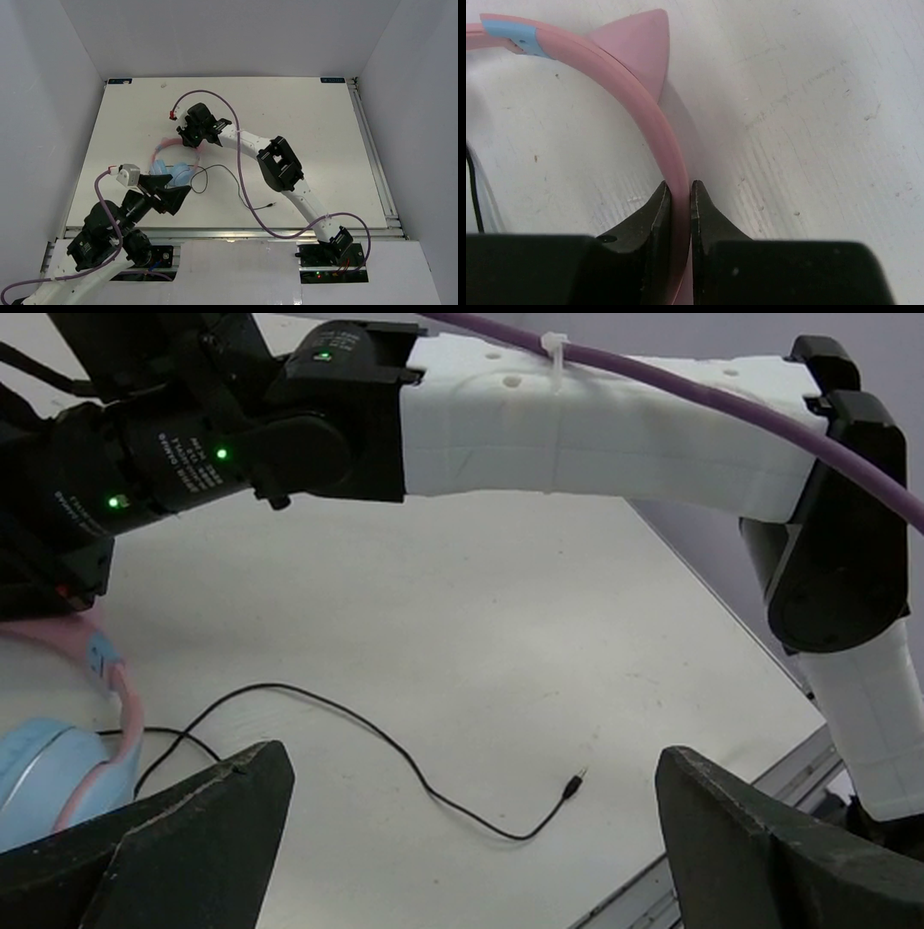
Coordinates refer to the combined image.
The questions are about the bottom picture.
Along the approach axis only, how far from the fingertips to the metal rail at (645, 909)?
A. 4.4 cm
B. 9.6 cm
B.
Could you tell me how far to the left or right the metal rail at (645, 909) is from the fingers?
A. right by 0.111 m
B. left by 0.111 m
A.
